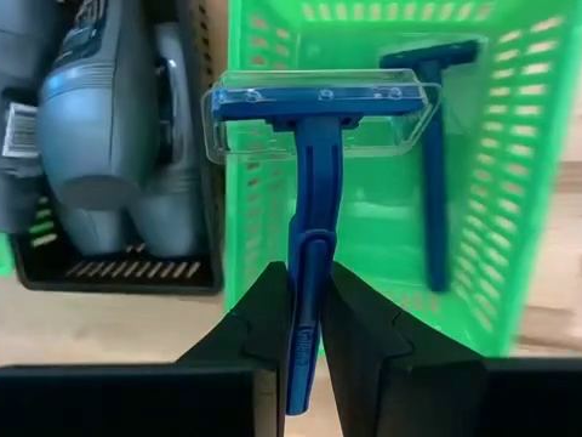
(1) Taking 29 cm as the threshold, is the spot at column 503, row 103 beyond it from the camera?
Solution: No.
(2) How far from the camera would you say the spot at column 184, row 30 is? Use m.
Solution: Close to 0.145 m.
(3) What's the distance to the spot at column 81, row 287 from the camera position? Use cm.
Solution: Around 18.9 cm.
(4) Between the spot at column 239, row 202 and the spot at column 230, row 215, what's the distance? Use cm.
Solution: Approximately 0.6 cm.
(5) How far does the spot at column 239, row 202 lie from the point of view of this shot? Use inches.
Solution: Somewhere near 6.2 in.
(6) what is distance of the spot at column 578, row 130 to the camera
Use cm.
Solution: 17.8 cm from the camera.
